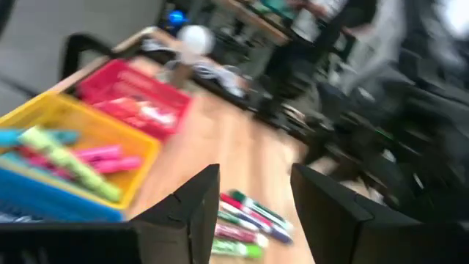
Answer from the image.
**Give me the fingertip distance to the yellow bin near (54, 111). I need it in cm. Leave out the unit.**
31.4

